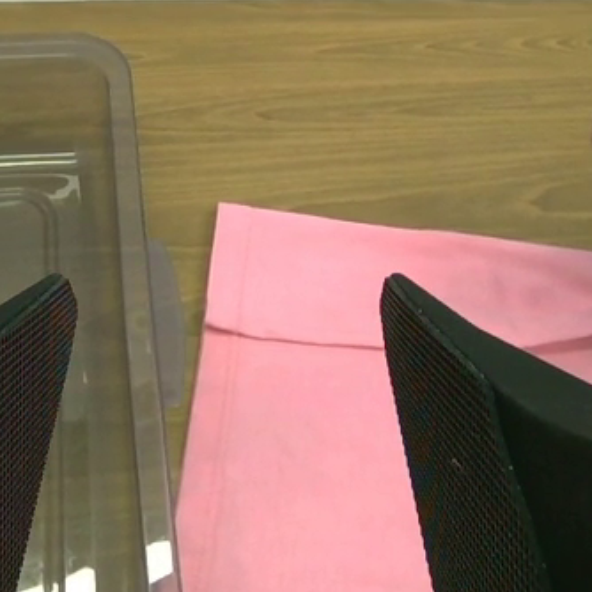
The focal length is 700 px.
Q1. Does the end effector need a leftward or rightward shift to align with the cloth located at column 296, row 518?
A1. right

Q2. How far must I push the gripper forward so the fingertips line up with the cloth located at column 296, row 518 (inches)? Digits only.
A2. 1.0

